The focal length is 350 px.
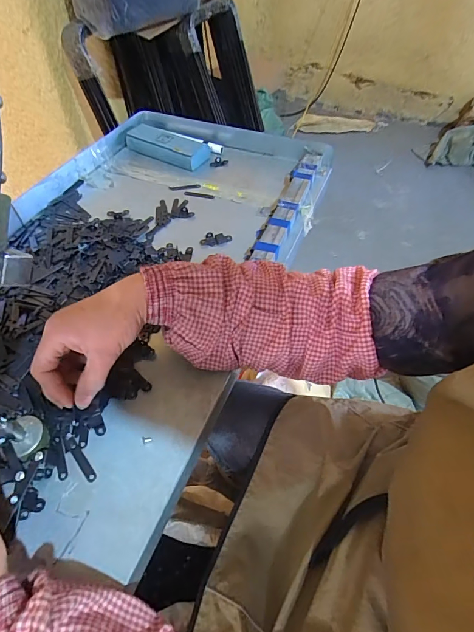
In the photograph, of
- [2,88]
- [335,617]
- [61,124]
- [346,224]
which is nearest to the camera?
[335,617]

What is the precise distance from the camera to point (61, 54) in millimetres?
1274

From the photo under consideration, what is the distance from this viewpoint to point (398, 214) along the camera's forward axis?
1900 millimetres

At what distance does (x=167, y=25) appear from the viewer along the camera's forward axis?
1285 millimetres

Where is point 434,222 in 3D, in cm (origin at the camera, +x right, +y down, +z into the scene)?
(102.1, -48.3, 182.5)

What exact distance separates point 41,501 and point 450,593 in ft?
1.05

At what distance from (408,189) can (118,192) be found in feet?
6.42

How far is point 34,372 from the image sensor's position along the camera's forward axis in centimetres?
31.2

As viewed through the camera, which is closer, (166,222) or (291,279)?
(291,279)

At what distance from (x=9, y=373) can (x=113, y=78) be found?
1.55 metres

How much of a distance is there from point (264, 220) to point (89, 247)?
0.856 feet

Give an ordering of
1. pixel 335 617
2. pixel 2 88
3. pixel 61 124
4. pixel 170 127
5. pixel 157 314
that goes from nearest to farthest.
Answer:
pixel 157 314 < pixel 335 617 < pixel 170 127 < pixel 2 88 < pixel 61 124

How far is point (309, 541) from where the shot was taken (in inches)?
18.19

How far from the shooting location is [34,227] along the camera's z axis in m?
0.55

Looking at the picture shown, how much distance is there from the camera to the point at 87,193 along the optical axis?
604 mm

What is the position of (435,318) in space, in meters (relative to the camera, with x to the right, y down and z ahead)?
(0.167, 0.002, 0.298)

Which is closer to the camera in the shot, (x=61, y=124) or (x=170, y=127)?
(x=170, y=127)

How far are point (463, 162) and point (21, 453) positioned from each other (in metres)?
2.63

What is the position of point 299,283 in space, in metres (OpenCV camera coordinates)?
(0.065, -0.034, 0.366)

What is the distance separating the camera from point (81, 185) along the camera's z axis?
0.62 meters

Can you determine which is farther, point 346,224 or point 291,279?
point 346,224

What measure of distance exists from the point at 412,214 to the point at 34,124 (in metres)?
1.79

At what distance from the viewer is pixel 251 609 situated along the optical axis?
1.508 ft
